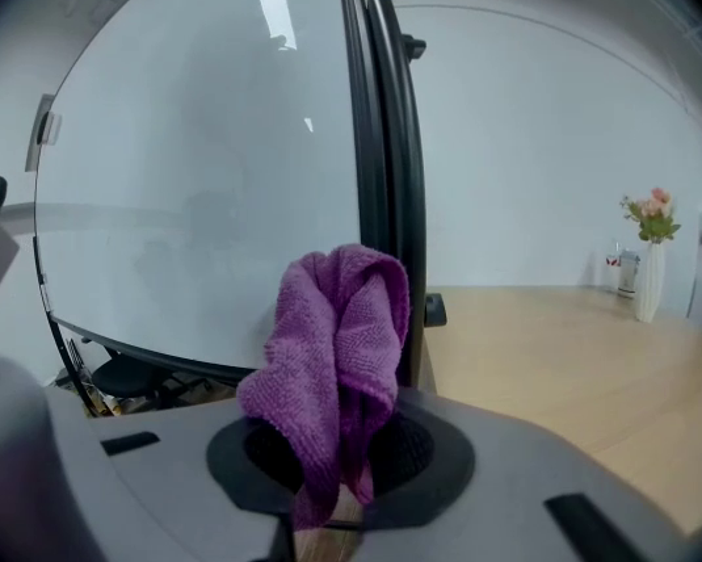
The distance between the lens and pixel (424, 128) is 642 millimetres.
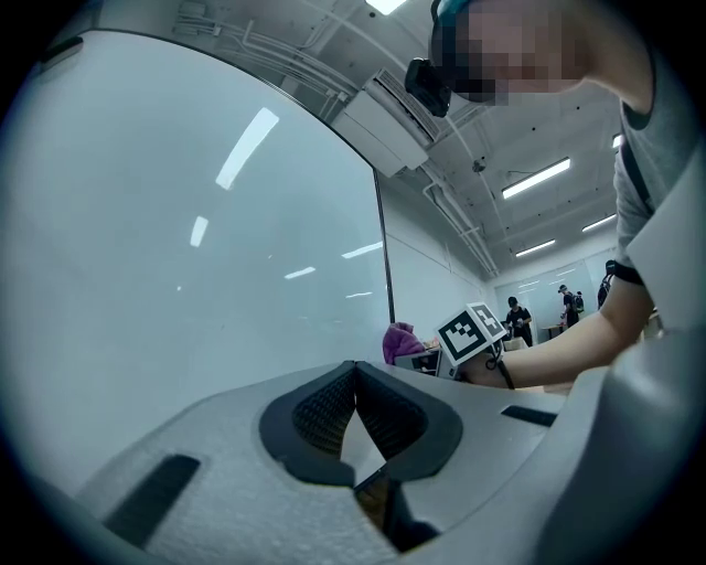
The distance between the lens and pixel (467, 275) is 3358 millimetres.
